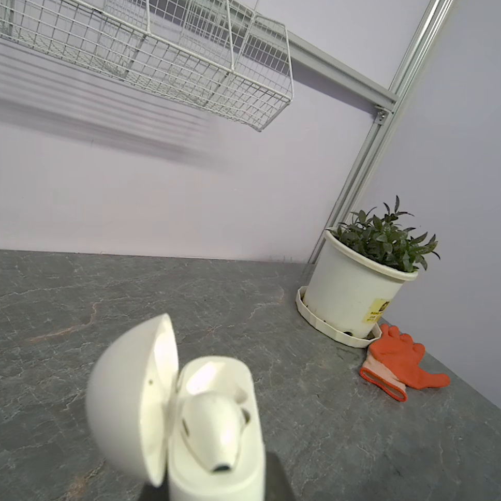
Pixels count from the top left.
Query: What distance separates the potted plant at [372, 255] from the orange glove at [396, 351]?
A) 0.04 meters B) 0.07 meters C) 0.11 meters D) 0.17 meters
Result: D) 0.17 meters
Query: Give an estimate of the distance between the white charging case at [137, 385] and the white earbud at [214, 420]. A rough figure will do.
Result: 0.02 meters
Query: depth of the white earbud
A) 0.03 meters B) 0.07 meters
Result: B) 0.07 meters
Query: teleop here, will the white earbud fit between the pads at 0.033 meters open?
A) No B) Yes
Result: B) Yes
